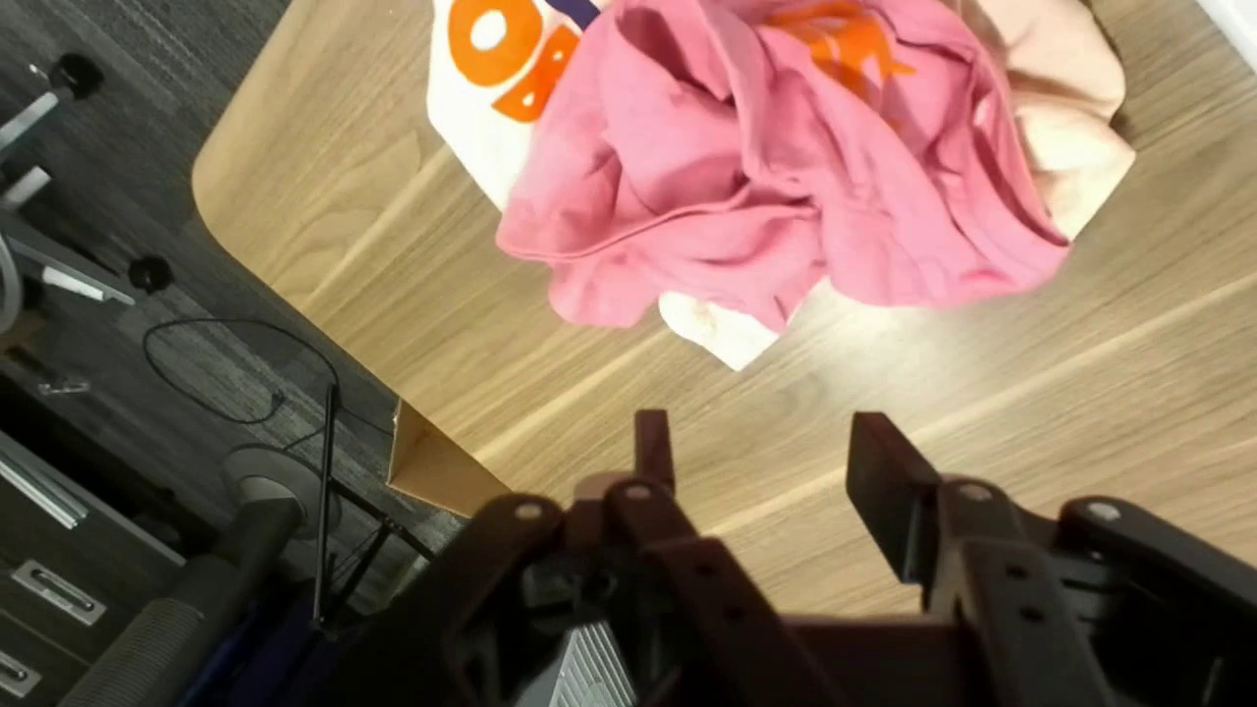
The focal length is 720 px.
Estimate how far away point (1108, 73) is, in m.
0.33
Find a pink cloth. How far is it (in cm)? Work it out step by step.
Location: (727, 180)
Edge pixels: (525, 164), (1026, 164)
Span in pixels = 1026 - 525 = 501 px
Physical span ~ 22.1 cm
Distance = focal length * physical span / span in pixels = 720 * 22.1 / 501 = 31.8 cm
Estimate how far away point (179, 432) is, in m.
1.94
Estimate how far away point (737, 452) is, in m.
0.52
